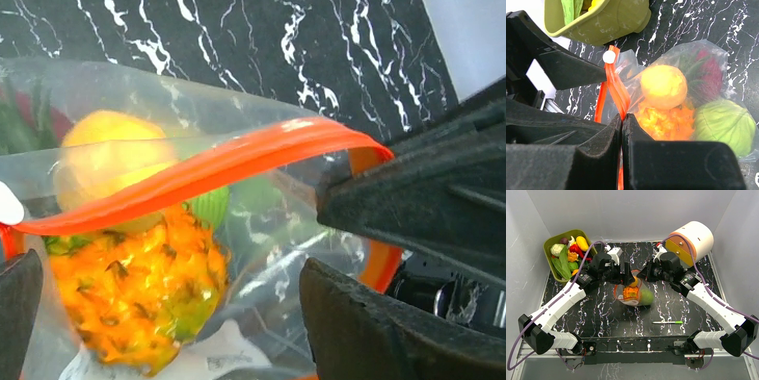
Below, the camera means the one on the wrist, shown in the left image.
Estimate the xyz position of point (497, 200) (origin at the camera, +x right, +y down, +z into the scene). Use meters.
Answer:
(0.065, 0.003, 0.134)

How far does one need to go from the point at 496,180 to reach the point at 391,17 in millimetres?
527

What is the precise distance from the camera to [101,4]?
0.38m

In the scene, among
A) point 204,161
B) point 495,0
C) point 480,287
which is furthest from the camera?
point 495,0

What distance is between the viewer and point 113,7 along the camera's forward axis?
15.23 inches

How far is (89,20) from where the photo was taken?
1.223ft

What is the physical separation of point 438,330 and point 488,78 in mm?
660

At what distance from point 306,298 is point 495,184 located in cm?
5.9

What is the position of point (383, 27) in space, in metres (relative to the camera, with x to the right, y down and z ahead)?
(0.157, -0.198, 0.593)

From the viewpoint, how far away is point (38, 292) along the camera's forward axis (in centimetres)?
13.6

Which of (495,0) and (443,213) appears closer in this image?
(443,213)

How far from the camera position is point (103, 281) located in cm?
20.9

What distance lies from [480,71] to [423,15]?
110mm

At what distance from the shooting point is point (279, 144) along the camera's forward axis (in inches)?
4.97

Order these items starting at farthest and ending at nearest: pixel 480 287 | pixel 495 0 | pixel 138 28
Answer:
pixel 495 0
pixel 480 287
pixel 138 28

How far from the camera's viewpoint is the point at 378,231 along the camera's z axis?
145 mm

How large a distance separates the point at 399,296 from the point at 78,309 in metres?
0.43

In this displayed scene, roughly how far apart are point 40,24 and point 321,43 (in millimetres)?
308

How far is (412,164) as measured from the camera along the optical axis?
135 mm

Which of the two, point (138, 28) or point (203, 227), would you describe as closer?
point (203, 227)

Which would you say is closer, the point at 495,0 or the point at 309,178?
the point at 309,178

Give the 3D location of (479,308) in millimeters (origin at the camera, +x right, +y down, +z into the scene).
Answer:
(214, 115, 468)

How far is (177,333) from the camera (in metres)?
0.23
